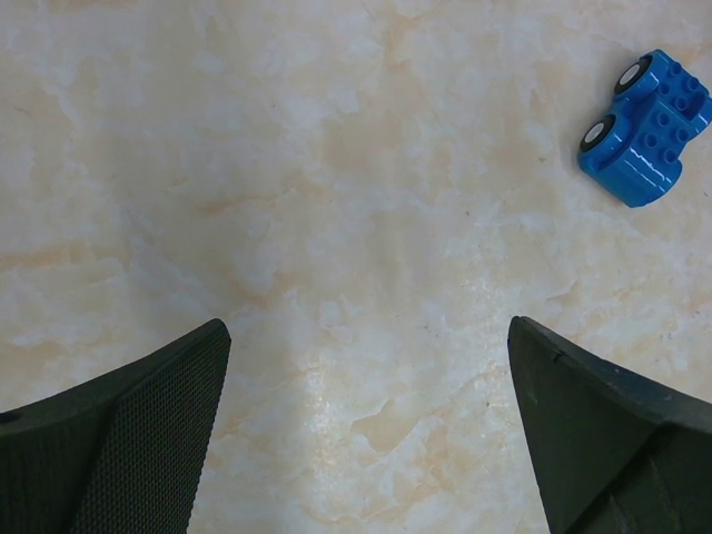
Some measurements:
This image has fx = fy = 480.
[request] Which is further into the scene, point (x=204, y=377) or point (x=27, y=450)?
[reply] point (x=204, y=377)
[request] Which is closer: point (x=540, y=279), point (x=43, y=278)?
[reply] point (x=43, y=278)
[request] please estimate depth for point (x=208, y=185)
[reply] approx. 28.3 cm
[request] Range to point (x=120, y=136)?
[reply] approx. 27.5 cm
[request] Is point (x=83, y=181) less than 21 cm from the camera?
[reply] no
